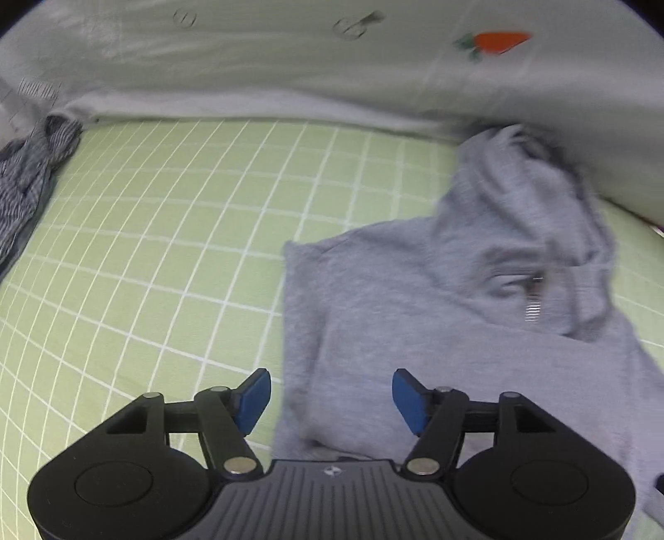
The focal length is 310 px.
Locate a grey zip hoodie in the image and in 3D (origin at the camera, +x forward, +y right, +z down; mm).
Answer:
[435,315], at (212, 77, 15)

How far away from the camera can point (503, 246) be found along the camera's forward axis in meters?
0.197

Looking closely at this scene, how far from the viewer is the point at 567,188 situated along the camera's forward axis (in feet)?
0.757

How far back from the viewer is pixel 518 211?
19.9 centimetres

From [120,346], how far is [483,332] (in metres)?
0.287

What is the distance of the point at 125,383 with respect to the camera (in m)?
0.196

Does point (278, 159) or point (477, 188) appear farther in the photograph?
point (278, 159)

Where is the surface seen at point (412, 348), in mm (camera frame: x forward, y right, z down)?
(203, 57, 37)

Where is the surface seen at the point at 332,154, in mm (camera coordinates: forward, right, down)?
(302, 3, -148)

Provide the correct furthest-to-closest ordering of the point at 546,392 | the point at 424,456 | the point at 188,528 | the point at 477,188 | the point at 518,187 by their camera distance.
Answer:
the point at 477,188, the point at 518,187, the point at 546,392, the point at 424,456, the point at 188,528

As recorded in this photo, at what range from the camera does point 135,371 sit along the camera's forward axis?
201 mm

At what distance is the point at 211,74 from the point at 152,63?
0.325ft

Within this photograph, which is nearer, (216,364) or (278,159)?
(216,364)

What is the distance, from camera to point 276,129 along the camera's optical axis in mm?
325

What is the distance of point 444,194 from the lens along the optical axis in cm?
28.0

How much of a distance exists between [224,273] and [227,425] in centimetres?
18.1

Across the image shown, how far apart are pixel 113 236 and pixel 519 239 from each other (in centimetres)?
37.3

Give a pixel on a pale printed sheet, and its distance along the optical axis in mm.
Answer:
(332,71), 271 mm

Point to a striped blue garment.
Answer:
(28,178)

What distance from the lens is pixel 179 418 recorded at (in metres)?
0.081

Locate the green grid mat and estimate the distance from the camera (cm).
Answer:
(174, 233), 25.7 cm
